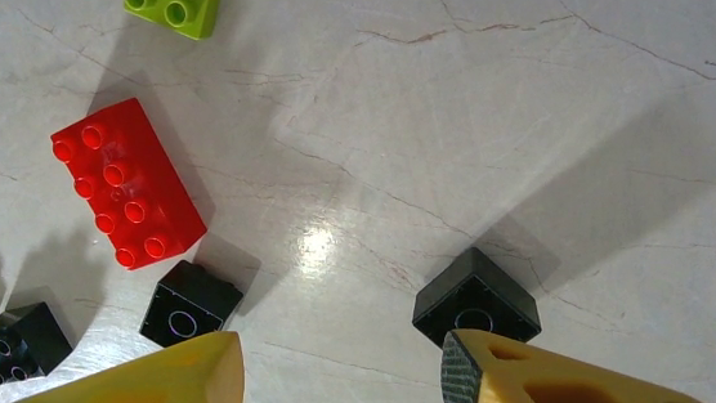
Prompt: Using screen coordinates where y increases downward, is the dy needed to move a cursor from the studded black cube near (19, 340) to the red lego near (125, 180) negative or positive?
Response: Negative

Prompt: Should the camera swing left or right to carry the studded black cube near (19, 340) away from the centre of the view?
Response: Right

